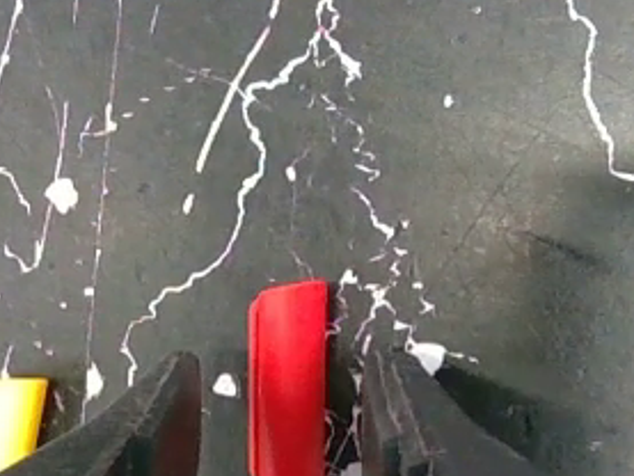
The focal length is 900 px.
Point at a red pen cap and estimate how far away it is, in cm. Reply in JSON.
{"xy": [291, 314], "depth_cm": 14.5}
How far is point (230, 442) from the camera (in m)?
0.162
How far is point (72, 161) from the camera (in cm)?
17.1
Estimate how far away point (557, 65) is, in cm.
14.7
